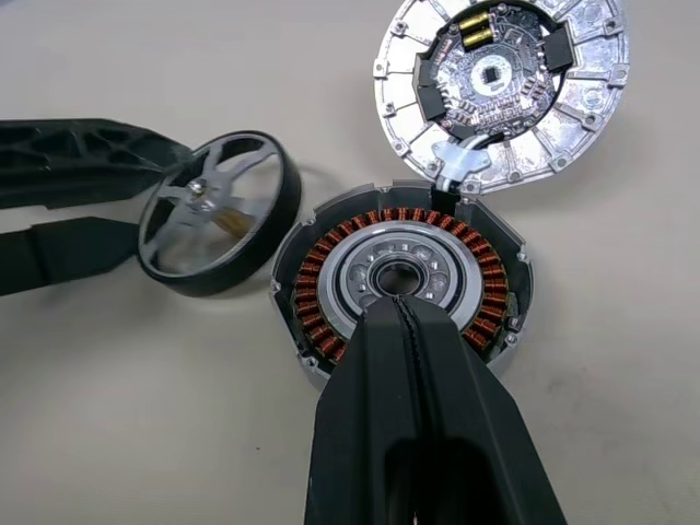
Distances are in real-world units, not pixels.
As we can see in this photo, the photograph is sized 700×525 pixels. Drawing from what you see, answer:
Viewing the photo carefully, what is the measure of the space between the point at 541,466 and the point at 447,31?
0.165 metres

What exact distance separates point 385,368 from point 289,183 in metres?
0.138

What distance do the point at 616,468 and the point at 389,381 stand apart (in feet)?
0.344

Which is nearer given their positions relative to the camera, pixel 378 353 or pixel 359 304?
pixel 378 353

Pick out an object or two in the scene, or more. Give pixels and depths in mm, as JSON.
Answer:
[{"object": "lid", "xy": [498, 89], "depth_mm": 166}, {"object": "motor housing", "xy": [410, 272], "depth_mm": 161}]

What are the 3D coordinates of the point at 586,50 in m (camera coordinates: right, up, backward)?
(0.086, 0.075, -0.151)

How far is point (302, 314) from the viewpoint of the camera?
0.154 meters

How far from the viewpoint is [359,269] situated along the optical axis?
0.160 m

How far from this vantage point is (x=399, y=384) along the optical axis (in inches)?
2.54

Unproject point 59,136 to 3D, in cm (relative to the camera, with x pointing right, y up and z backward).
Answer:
(-8.5, 3.8, -12.8)

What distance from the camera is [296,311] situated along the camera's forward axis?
0.156 meters

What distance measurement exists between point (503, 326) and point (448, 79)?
100 millimetres

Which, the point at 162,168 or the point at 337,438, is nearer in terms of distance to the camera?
the point at 337,438

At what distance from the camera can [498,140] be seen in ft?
0.548

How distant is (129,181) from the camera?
0.481ft

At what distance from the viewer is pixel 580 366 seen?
14.6cm

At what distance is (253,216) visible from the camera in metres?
0.193

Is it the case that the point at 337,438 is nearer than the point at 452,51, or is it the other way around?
the point at 337,438
